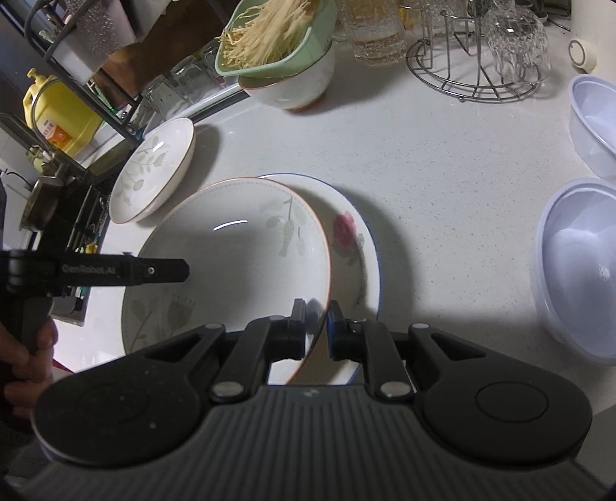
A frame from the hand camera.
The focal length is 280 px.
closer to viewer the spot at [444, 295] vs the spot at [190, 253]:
spot at [444, 295]
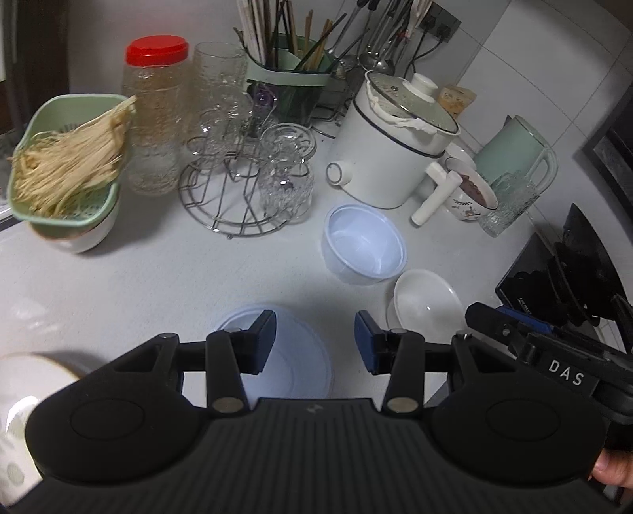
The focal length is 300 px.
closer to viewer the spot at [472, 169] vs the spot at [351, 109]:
spot at [351, 109]
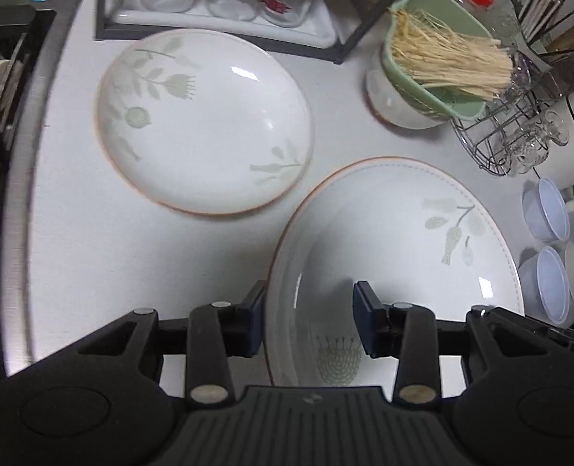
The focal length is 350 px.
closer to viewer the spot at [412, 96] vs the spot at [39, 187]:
spot at [39, 187]
